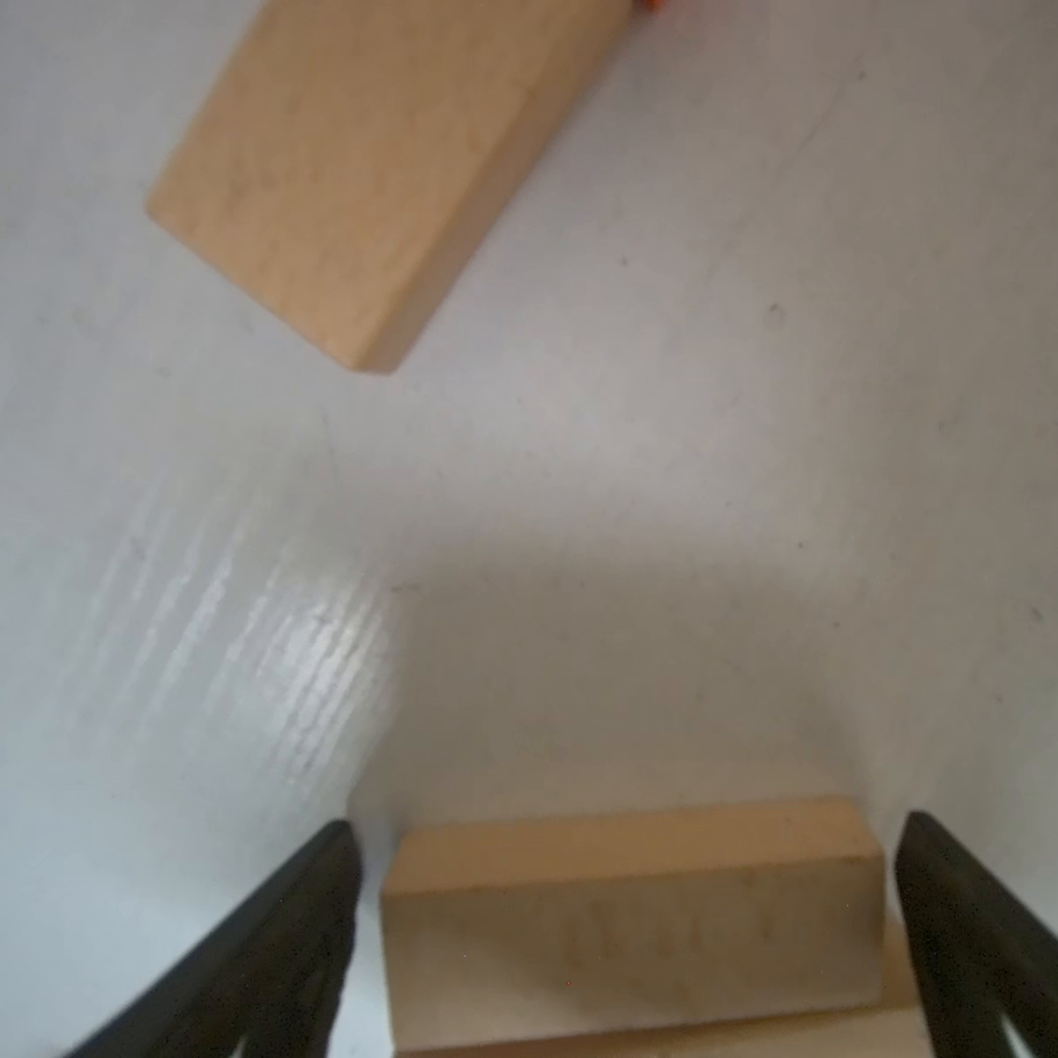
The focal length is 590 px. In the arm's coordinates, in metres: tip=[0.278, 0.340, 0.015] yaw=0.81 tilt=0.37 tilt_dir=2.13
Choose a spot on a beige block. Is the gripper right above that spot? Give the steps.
Beige block: pixel (629, 924)
Where the gripper would land: (613, 859)
Error right in the picture ~ 0.001 m
Error up in the picture ~ -0.003 m
Picture right, in the arm's axes = (cos(yaw), sin(yaw)) = (cos(0.81), sin(0.81)) = (0.689, 0.724)
Picture up, in the arm's axes = (-sin(yaw), cos(yaw)) = (-0.724, 0.689)
Move = error right * picture right + error up * picture up = 0.001 * (0.689, 0.724) + (-0.003) * (-0.724, 0.689) = (0.003, -0.001) m
Goal = tip + move = (0.278, 0.340) + (0.003, -0.001) = (0.281, 0.339) m
Distance to move = sqrt(0.003**2 + (-0.001)**2) = 0.003 m
Lined up (within 0.02 m)? 0.003 < 0.02, so yes
